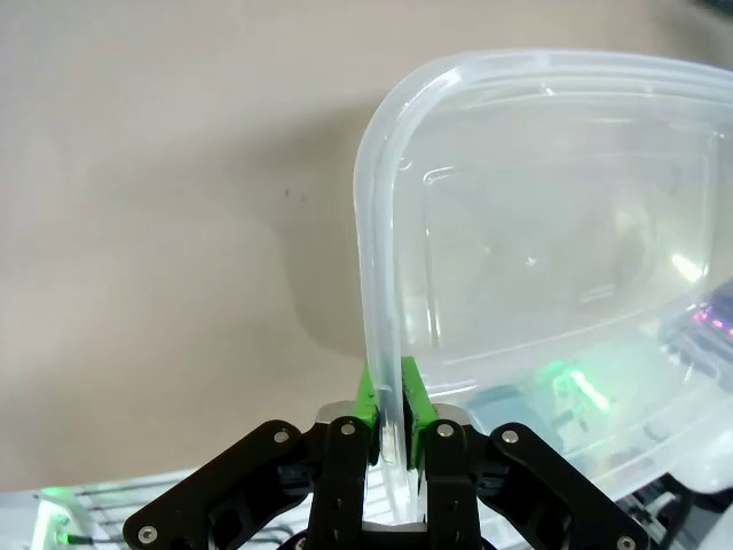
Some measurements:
Find the difference in distance from the camera, the spot at pixel 156,350 versus the spot at pixel 314,31. In cm, please. Just the number.
3.2
How much distance lies between the spot at pixel 204,430 and the spot at pixel 13,204, point to point in cm? Just the number.
17.2
How far away from the viewer does the spot at pixel 13,204 sit in cm? Just the number.
15.7
The spot at pixel 49,144 — depth in cm? Just the number.
15.5
Of the spot at pixel 344,149 and the spot at pixel 204,430, which sits deeper in the scene?
spot at pixel 204,430
What distance is the spot at pixel 158,131 from the camera at in cm? Just the number.
17.0
how far apart the spot at pixel 158,131 and the spot at pixel 314,31
In cm, please. Just the number.
8.8
